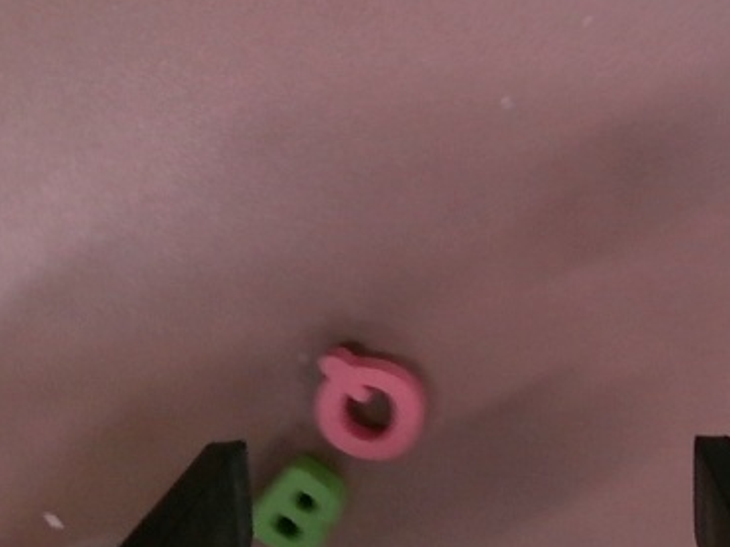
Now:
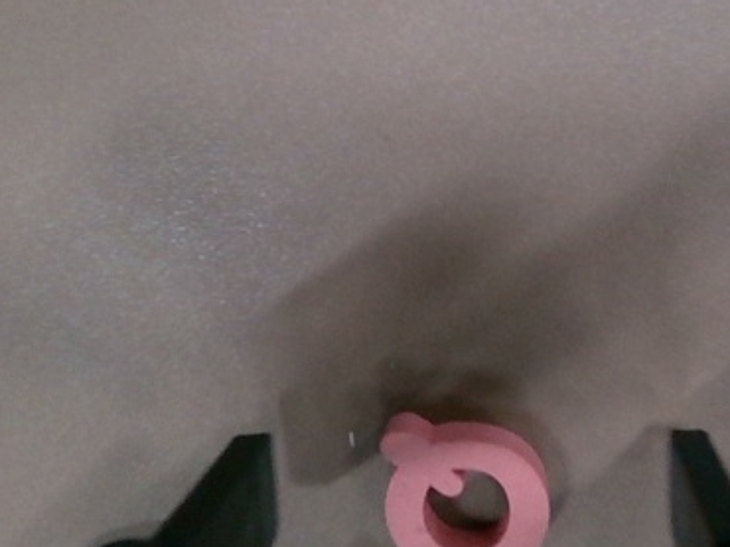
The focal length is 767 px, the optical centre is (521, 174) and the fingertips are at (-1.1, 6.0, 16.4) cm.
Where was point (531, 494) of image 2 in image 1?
[413, 407]
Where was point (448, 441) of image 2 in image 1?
[363, 366]
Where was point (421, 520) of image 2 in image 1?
[337, 415]
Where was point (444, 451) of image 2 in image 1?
[359, 373]
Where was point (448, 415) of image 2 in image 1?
[367, 350]
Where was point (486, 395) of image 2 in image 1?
[396, 336]
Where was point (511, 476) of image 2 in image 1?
[401, 394]
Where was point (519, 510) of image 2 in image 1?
[404, 416]
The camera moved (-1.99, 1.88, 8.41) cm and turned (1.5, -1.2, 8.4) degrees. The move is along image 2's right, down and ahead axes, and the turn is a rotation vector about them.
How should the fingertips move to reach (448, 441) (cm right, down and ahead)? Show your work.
In image 1: (363, 366)
Lens distortion: small
Without the rotation = (363, 366) rotated by (-1.5, 1.2, -8.4) degrees = (410, 407)
Disparity in x = 410 - 448 = -38 px
Pixels from centre = 410 - 521 = -111 px
Depth = (focal length * move right - pixels from centre * move ahead) / disparity = (767 * (-1.99) - (-111) * 8.41) / (-38) = (-1526.33 - (-933.51)) / (-38) = -592.82 / (-38) = 15.6 cm
Right of the camera = (x - centre x) * depth / focal length = (448 - 521) * 15.6 / 767 = -1.5 cm
Down from the camera = (y - centre y) * depth / focal length = (441 - 174) * 15.6 / 767 = 5.4 cm
From the fingertips = (right, down, depth) - fingertips = (-1.5, 5.4, 15.6) - (-1.1, 6.0, 16.4) = (-0.4, -0.6, -0.8) cm
Between the fingers? yes
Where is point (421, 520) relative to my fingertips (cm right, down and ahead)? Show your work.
In image 1: (337, 415)
Lens distortion: small
Without the rotation = (337, 415) rotated by (-1.5, 1.2, -8.4) degrees = (391, 459)
Disparity in y = 459 - 520 = -61 px
Pixels from centre = 459 - 174 = 285 px
Depth = (focal length * move down - pixels from centre * move ahead) / disparity = (767 * 1.88 - 285 * 8.41) / (-61) = (1441.96 - 2396.85) / (-61) = -954.89 / (-61) = 15.7 cm
Right of the camera = (x - centre x) * depth / focal length = (421 - 521) * 15.7 / 767 = -2.0 cm
Down from the camera = (y - centre y) * depth / focal length = (520 - 174) * 15.7 / 767 = 7.1 cm
From the fingertips = (right, down, depth) - fingertips = (-2.0, 7.1, 15.7) - (-1.1, 6.0, 16.4) = (-0.9, 1.1, -0.7) cm
Between the fingers? maybe
